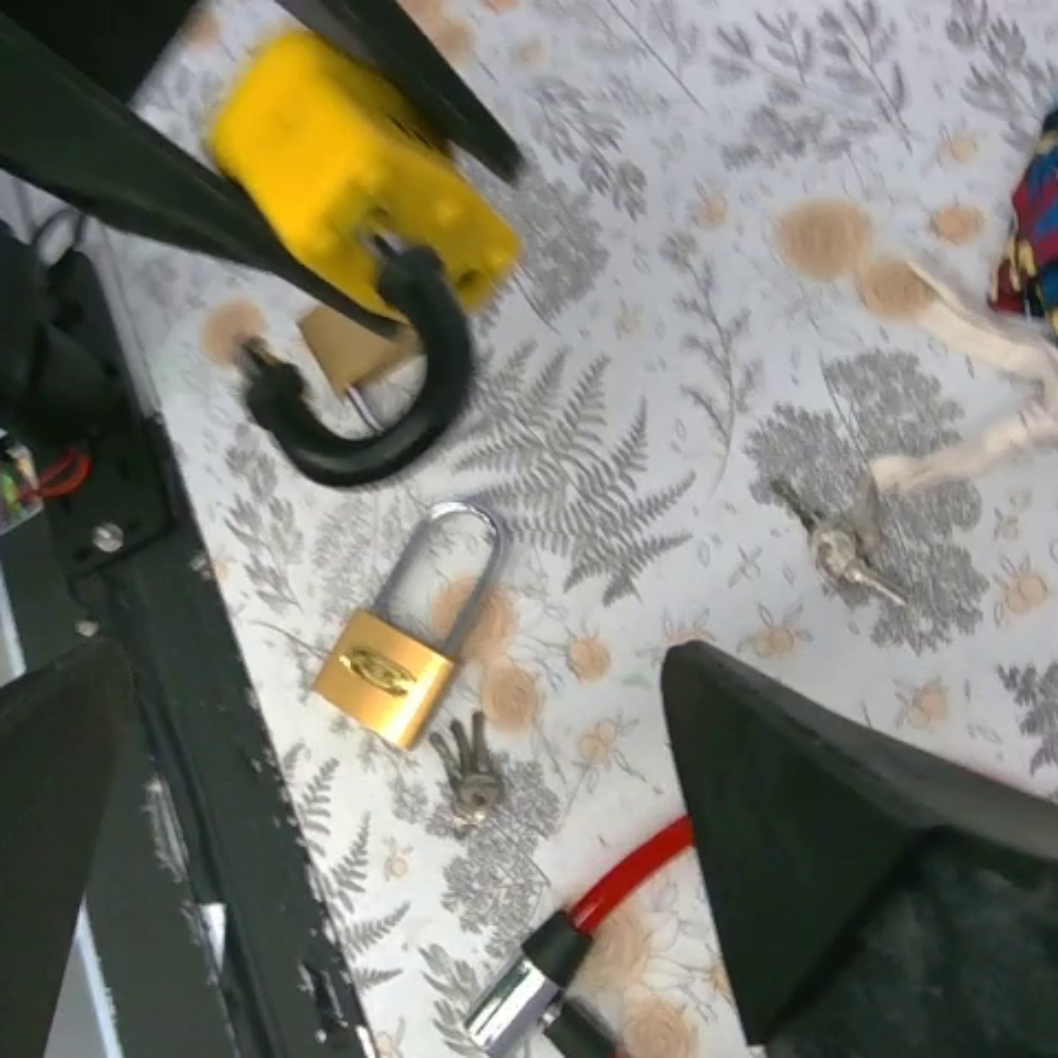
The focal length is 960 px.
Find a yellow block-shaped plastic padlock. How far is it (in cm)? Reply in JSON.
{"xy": [325, 144], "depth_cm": 14.4}
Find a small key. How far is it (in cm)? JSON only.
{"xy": [472, 776], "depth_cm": 42.3}
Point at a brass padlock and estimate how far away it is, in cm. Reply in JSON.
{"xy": [382, 682], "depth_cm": 43.4}
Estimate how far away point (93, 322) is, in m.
0.560
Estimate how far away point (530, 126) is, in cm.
50.1
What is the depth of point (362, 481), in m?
0.134
